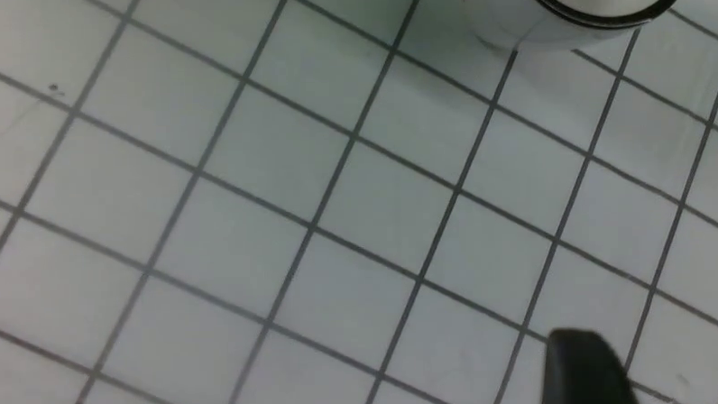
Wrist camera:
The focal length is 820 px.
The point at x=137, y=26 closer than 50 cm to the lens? Yes
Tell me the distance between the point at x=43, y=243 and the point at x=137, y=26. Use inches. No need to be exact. 3 in
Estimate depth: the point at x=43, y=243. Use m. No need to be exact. 0.29 m
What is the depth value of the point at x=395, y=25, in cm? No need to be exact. 33 cm
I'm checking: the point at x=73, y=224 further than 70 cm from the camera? No
